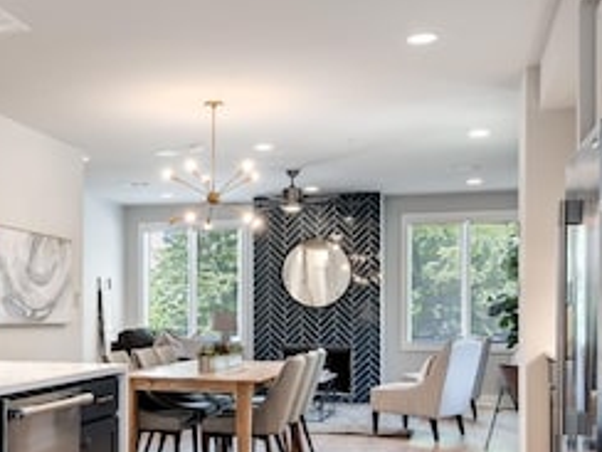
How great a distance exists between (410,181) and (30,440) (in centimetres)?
775

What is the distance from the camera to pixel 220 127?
6835mm

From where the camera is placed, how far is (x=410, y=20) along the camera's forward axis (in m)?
4.55

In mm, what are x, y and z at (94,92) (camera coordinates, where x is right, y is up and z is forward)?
(-1338, 866, 5631)

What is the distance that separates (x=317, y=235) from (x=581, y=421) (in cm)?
790

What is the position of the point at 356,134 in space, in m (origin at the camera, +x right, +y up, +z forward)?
(0.41, 0.72, 7.38)

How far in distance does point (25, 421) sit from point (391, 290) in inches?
343

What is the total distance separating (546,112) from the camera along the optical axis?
572 cm

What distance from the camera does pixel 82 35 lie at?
14.7 feet

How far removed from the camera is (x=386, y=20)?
453 cm

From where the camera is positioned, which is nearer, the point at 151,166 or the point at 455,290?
the point at 151,166

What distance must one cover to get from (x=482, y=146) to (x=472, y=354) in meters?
1.80

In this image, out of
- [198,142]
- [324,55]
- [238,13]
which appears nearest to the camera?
[238,13]

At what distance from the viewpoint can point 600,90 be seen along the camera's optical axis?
3703mm

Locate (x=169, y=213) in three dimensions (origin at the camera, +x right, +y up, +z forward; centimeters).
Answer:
(-182, 17, 1196)

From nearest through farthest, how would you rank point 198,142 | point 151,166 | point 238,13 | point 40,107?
point 238,13
point 40,107
point 198,142
point 151,166

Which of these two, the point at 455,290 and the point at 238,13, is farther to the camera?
the point at 455,290

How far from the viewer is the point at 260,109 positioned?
6.32m

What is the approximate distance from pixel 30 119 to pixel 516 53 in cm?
331

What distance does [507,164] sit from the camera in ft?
29.9

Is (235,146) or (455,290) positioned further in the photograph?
(455,290)

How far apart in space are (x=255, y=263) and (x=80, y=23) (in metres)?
7.04

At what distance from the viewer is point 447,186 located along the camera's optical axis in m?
10.6
